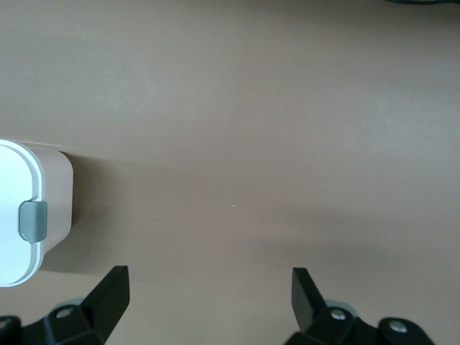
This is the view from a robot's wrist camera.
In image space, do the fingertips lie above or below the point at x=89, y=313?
Above
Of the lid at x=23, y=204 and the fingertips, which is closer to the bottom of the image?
The fingertips
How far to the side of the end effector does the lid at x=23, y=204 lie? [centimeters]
Left: 30.5 cm
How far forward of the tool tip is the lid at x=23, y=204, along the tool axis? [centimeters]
About 25.9 cm
